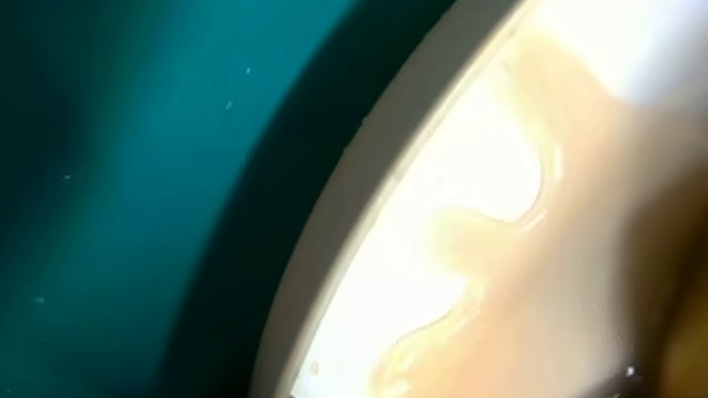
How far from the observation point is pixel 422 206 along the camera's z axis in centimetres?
9.4

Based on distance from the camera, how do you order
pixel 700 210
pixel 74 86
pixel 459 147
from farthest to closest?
pixel 700 210, pixel 459 147, pixel 74 86

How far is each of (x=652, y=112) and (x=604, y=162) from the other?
0.033 ft

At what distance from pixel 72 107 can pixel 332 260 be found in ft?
0.12

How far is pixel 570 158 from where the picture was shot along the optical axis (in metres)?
0.10

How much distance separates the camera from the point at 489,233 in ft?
0.33

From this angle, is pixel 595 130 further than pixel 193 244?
Yes

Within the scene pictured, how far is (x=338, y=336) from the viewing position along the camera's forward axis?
97 mm

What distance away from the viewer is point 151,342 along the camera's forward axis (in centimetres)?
8.5

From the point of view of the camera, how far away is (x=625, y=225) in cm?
11.4

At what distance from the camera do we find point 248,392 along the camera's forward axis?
93 millimetres

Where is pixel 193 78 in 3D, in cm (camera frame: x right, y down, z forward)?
(-1.8, -1.3, 7.3)

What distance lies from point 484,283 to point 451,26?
0.131 feet

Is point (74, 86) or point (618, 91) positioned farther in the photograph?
point (618, 91)

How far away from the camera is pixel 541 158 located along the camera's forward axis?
0.10 meters

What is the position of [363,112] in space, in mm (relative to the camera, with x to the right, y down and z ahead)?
(1, -11, 86)

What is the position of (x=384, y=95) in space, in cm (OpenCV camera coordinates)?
(0.3, -1.3, 8.6)

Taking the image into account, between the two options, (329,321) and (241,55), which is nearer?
(241,55)

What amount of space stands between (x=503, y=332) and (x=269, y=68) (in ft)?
0.20

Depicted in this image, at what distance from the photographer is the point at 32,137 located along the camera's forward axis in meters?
0.07

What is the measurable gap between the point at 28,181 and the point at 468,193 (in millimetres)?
57

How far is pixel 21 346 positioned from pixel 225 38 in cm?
4.3

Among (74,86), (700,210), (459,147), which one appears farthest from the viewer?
(700,210)
